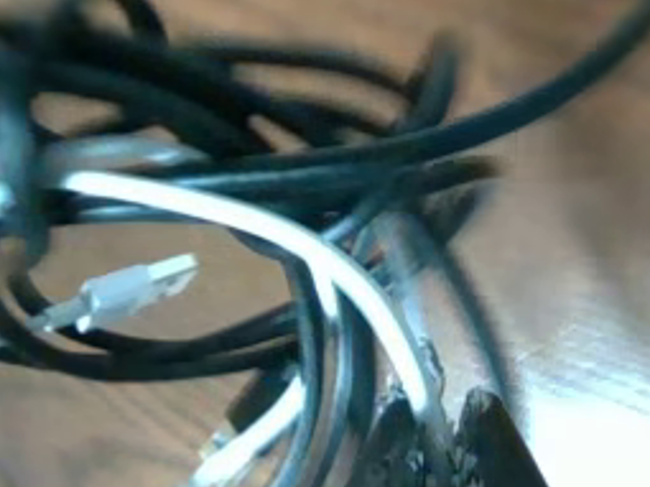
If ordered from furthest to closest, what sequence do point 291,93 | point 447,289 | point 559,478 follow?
point 291,93, point 447,289, point 559,478

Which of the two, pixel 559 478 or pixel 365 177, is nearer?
pixel 365 177

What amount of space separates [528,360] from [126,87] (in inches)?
8.11

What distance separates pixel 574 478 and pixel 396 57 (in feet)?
0.55

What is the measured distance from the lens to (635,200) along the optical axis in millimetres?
265

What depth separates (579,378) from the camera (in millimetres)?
277

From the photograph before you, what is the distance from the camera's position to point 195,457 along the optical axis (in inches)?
14.97

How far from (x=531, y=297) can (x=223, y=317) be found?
0.471 feet

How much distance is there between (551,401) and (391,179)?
0.569 ft

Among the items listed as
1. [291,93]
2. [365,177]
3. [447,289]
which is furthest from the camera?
[291,93]

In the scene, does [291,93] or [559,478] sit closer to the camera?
[559,478]

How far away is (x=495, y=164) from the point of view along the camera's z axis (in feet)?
0.97

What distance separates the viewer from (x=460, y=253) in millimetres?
304

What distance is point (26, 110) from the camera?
113mm

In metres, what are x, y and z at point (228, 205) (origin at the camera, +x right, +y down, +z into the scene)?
(-0.014, -0.006, 0.124)

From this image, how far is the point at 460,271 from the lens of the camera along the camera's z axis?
304 mm

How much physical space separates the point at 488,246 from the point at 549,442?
0.234ft

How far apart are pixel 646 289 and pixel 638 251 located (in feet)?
0.04

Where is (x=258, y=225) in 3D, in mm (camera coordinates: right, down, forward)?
(-9, -3, 125)

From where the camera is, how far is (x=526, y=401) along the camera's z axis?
11.34 inches

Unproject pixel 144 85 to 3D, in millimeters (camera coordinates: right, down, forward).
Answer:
(-25, -23, 120)

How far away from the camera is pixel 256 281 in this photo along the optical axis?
36.1 centimetres

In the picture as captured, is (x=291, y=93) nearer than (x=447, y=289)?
No
